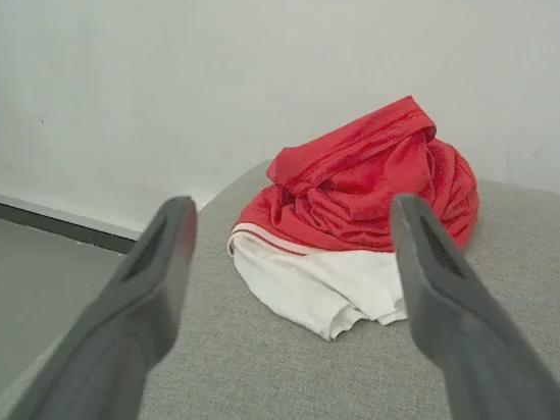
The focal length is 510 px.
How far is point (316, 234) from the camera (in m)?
0.381
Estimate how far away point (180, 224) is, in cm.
9.4
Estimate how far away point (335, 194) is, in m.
0.389
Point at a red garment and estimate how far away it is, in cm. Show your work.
Pixel: (379, 159)
Opposite edges: (272, 180), (471, 169)
Size in pixels = sqrt((471 - 272)^2 + (180 - 169)^2) = 199 px
True size ≈ 16.0 cm
Depth = focal length * true size / size in pixels = 510 * 16.0 / 199 = 41.0 cm
